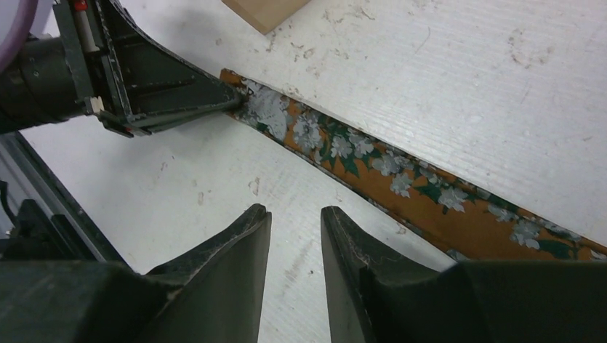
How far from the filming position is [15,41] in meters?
0.202

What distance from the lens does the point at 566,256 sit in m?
0.152

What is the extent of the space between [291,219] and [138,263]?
182 mm

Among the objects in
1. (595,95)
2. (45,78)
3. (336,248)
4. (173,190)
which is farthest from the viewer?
(173,190)

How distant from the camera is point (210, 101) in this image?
24.1 centimetres

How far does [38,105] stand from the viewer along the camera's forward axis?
216mm

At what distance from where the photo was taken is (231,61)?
0.922ft

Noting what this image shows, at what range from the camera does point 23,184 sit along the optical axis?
44.1 centimetres

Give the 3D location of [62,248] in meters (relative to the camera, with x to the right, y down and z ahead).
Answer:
(-0.288, 0.093, 0.370)

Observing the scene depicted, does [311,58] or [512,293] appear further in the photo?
[311,58]

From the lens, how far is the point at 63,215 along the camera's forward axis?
0.389 m

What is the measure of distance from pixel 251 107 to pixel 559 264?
24.5cm

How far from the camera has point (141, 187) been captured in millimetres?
321

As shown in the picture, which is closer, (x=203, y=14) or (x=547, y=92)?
(x=547, y=92)

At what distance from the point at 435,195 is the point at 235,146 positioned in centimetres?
16.2

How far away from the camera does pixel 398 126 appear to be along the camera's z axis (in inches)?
8.08

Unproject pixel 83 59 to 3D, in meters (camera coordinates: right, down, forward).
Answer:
(-0.143, -0.073, 0.203)

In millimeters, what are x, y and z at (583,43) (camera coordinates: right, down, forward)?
(146, -67, 165)

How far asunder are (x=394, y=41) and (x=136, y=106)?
18.6 centimetres

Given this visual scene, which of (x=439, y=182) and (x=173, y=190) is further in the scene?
(x=173, y=190)

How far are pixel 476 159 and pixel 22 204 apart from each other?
54.0 cm

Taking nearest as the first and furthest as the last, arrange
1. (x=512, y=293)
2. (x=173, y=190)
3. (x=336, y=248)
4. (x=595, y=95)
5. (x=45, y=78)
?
(x=512, y=293)
(x=336, y=248)
(x=595, y=95)
(x=45, y=78)
(x=173, y=190)

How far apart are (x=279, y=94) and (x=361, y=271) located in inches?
7.85
